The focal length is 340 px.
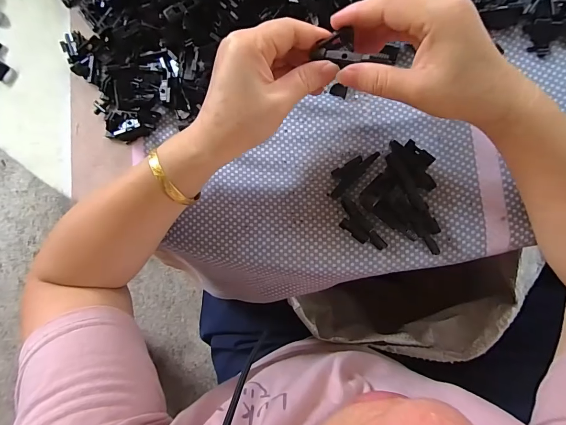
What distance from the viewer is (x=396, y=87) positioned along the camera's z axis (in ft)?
0.720

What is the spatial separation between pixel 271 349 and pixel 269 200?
29.6cm

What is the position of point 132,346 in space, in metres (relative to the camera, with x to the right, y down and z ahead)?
(-0.119, 0.106, 0.265)

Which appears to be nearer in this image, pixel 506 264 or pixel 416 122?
pixel 416 122

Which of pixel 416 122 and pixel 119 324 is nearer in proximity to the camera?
pixel 119 324

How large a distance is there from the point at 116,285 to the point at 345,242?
0.216 meters

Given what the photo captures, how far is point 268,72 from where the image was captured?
0.742 feet

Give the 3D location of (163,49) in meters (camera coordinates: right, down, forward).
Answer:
(-0.116, -0.158, 0.328)

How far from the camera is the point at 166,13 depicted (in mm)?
310

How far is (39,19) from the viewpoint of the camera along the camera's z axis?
0.372m

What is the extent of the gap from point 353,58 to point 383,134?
0.095m

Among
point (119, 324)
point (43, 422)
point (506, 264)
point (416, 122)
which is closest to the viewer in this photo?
point (43, 422)

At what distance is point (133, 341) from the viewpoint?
270 millimetres

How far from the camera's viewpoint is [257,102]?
220mm

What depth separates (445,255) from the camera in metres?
0.291

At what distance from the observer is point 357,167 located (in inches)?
11.82

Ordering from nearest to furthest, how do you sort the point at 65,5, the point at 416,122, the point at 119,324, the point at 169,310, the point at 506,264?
1. the point at 119,324
2. the point at 416,122
3. the point at 65,5
4. the point at 506,264
5. the point at 169,310

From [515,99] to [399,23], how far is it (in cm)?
8.7

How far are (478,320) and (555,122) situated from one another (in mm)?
334

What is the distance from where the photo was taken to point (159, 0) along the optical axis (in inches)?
12.48

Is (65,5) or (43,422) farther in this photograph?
(65,5)

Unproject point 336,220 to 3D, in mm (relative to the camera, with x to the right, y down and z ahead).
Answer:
(48, 7, 306)

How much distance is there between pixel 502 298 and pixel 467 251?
0.219 metres
